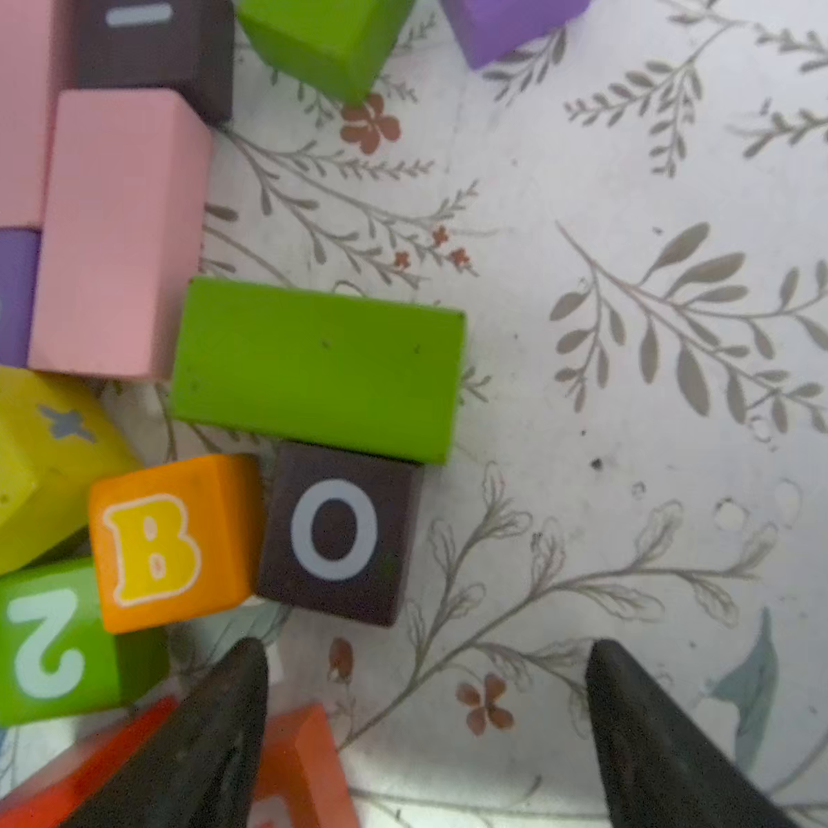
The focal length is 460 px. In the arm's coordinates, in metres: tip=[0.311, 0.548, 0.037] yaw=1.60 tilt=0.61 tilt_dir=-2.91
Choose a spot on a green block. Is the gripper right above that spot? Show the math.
Green block: pixel (324, 369)
Where the gripper would land: (434, 655)
Gap right in the image ~ -0.020 m
Gap up in the image ~ 0.057 m
Image right, in the arm's axes = (cos(yaw), sin(yaw)) = (cos(1.60), sin(1.60)) = (-0.029, 1.000)
Image up, in the arm's axes = (-sin(yaw), cos(yaw)) = (-1.000, -0.029)
Move = gap right * image right + gap up * image up = -0.020 * (-0.029, 1.000) + 0.057 * (-1.000, -0.029) = (-0.056, -0.022) m
Target = tip + move = (0.311, 0.548) + (-0.056, -0.022) = (0.255, 0.526) m
Length of the move = sqrt((-0.056)**2 + (-0.022)**2) = 0.060 m
Lined up (within 0.02 m)? 0.060 >= 0.02, so no
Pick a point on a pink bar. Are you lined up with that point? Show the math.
Pink bar: pixel (7, 56)
Where the gripper would land: (434, 655)
Gap right in the image ~ -0.098 m
Gap up in the image ~ 0.127 m
Image right, in the arm's axes = (cos(yaw), sin(yaw)) = (cos(1.60), sin(1.60)) = (-0.029, 1.000)
Image up, in the arm's axes = (-sin(yaw), cos(yaw)) = (-1.000, -0.029)
Move = gap right * image right + gap up * image up = -0.098 * (-0.029, 1.000) + 0.127 * (-1.000, -0.029) = (-0.124, -0.102) m
Target = tip + move = (0.311, 0.548) + (-0.124, -0.102) = (0.187, 0.446) m
Length of the move = sqrt((-0.124)**2 + (-0.102)**2) = 0.161 m
Lined up (within 0.02 m)? 0.161 >= 0.02, so no
